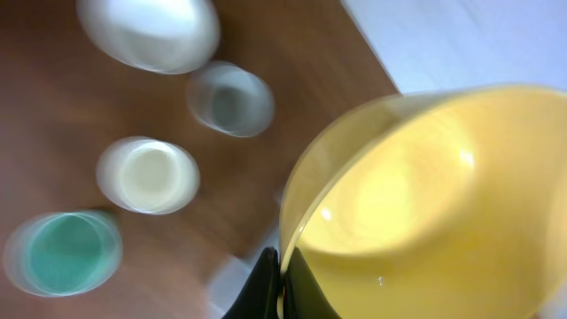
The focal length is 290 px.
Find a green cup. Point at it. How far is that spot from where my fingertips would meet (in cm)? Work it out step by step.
Where the fingertips would meet: pixel (281, 262), depth: about 9.5 cm
Green cup: pixel (64, 247), depth: about 29.8 cm
Ahead = object depth - fingertip depth = 29.8 - 9.5 = 20.3 cm
Right of the fingertips: about -23.0 cm
Down from the fingertips: about 5.8 cm
Distance = sqrt(ahead^2 + right^2 + down^2) = sqrt(20.3^2 + (-23.0)^2 + 5.8^2) = 31.2 cm
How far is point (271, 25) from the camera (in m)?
0.436
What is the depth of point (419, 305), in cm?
12.6
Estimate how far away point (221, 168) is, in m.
0.407
